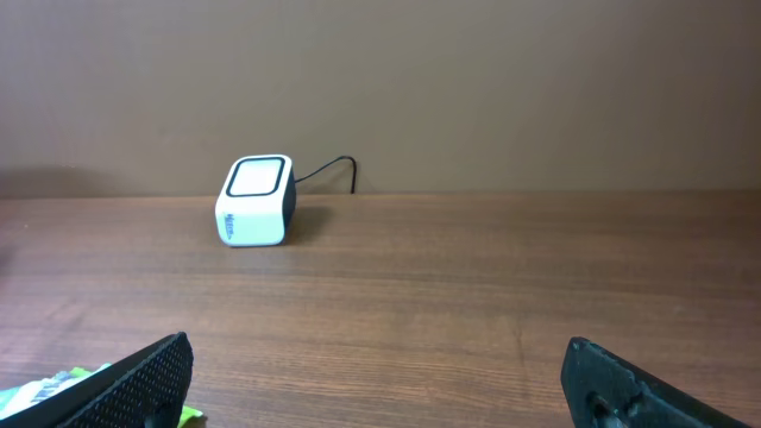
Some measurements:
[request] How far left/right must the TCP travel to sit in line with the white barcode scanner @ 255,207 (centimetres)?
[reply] Left 15.6 centimetres
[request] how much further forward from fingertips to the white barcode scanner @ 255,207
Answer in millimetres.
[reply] 371 millimetres
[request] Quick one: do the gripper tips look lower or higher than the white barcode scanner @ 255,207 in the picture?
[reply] Lower
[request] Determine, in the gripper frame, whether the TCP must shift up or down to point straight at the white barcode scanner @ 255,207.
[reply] Down
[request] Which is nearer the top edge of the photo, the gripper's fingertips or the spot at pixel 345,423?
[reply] The gripper's fingertips
